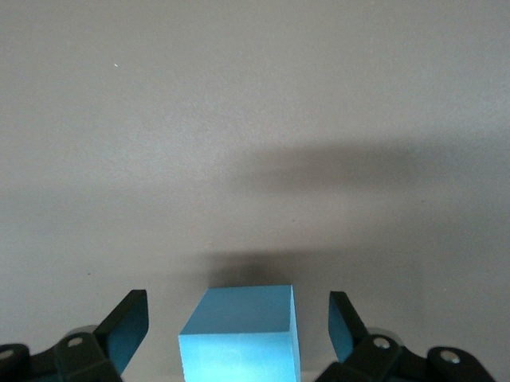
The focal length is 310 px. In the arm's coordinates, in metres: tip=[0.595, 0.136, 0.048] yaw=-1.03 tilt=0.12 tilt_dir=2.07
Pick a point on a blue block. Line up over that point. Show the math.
Blue block: at (237, 337)
Spot straight below the gripper: (251, 277)
Error right in the picture ≈ 0.003 m
Error up in the picture ≈ -0.007 m
Picture right, in the arm's axes = (cos(yaw), sin(yaw)) = (cos(-1.03), sin(-1.03)) = (0.515, -0.857)
Picture up, in the arm's axes = (-sin(yaw), cos(yaw)) = (0.857, 0.515)
Move = error right × picture right + error up × picture up = 0.003 × (0.515, -0.857) + (-0.007) × (0.857, 0.515) = (-0.004, -0.006) m
Goal = tip + move = (0.595, 0.136) + (-0.004, -0.006) = (0.591, 0.130) m
Distance to move = √((-0.004)² + (-0.006)²) = 0.007 m
Lined up before moving (within 0.02 m)? 0.007 < 0.02, so yes
